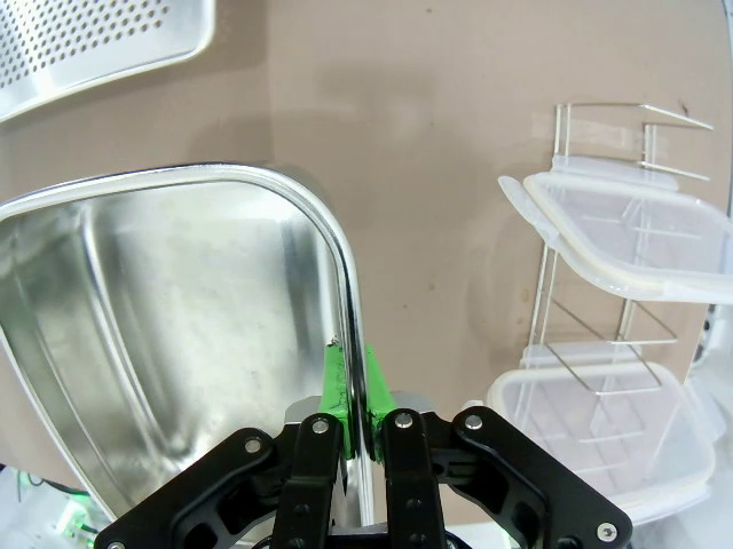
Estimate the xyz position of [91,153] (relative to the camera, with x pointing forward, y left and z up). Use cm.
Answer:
(28.7, 23.2, 11.0)

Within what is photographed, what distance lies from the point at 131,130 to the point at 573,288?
15.14 inches

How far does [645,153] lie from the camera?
28.0 centimetres

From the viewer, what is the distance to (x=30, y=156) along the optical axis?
284 mm

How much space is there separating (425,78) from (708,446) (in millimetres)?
359

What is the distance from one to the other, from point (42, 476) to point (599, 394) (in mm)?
722

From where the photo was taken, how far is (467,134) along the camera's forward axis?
0.931 feet

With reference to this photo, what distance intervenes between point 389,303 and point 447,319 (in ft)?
0.159

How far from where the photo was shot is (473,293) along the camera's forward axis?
12.77 inches

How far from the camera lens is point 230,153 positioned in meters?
0.290

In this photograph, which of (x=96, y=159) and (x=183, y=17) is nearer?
(x=183, y=17)

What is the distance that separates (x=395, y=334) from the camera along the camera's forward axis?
0.337 meters

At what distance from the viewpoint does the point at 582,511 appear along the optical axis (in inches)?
2.77

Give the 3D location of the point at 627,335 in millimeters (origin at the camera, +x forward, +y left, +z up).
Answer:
(336, -243, -48)

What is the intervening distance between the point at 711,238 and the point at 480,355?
26.2 centimetres

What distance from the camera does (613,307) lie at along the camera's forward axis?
32.7cm

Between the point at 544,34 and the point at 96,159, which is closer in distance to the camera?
the point at 544,34

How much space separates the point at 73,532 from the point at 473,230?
873 millimetres

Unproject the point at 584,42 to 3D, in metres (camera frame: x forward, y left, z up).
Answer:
(0.255, -0.169, 0.188)

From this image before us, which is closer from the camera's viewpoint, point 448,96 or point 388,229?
point 448,96

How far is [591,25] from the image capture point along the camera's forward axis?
0.249 m
